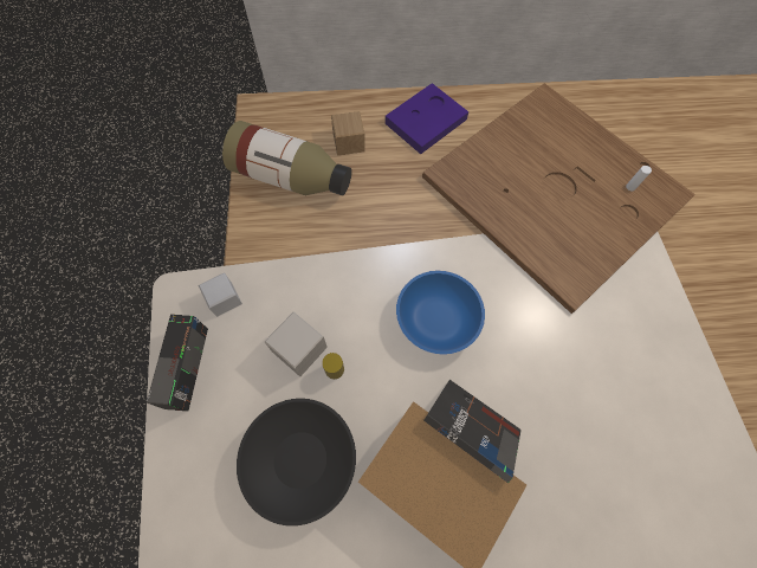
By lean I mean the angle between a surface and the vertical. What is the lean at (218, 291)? About 90 deg.
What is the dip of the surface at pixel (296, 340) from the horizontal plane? About 0 deg.
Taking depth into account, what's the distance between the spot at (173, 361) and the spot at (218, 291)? About 7.3 centimetres.
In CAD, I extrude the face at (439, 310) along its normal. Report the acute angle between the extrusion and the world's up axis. About 0 deg.
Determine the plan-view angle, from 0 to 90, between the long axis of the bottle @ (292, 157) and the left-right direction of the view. About 21 deg.
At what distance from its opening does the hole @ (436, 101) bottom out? About 0.4 centimetres.
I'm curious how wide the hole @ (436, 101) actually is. About 1.8 centimetres.
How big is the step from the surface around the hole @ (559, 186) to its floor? About 0.4 centimetres.
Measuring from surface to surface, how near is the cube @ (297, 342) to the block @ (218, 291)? About 5.5 centimetres.
